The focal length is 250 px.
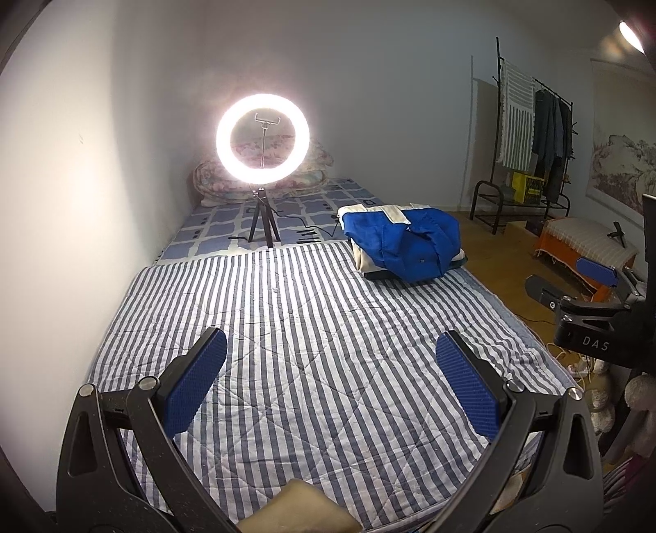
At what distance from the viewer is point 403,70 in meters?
1.519

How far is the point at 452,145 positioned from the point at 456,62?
844 millimetres

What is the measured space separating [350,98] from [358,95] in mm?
63

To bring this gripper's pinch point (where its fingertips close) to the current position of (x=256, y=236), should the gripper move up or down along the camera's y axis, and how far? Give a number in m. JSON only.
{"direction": "up", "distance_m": 0.109}

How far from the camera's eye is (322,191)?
144.6 cm

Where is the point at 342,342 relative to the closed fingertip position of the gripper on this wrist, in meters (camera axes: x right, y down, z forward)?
(0.025, 0.123, 0.314)

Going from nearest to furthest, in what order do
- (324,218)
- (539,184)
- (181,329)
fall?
(181,329), (324,218), (539,184)

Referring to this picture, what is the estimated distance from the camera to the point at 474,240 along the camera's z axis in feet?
5.454

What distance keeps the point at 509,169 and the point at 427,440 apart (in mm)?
2358

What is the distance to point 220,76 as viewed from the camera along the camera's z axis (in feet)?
4.027

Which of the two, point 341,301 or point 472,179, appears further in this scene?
point 472,179

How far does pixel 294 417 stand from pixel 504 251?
183.4 centimetres

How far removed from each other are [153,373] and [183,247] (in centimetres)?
57.3

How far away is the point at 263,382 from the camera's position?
360 mm

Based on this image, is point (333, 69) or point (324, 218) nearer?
point (324, 218)

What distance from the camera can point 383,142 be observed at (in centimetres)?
178.0

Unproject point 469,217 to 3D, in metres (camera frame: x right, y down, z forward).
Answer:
(1.315, -0.370, 2.080)

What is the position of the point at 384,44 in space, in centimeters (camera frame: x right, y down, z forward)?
(42.5, -162.9, 137.5)

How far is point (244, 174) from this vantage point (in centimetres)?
66.0

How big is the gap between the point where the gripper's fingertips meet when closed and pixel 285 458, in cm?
27.1

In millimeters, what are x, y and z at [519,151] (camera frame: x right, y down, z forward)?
(1685, -930, 1609)

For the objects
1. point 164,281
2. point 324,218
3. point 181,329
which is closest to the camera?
point 181,329

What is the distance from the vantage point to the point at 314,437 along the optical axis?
284 mm

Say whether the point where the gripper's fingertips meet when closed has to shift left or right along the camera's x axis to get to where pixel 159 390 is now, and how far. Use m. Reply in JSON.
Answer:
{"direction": "left", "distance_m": 0.056}

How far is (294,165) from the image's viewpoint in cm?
67.5

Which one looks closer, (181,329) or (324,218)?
(181,329)

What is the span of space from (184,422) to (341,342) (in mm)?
399
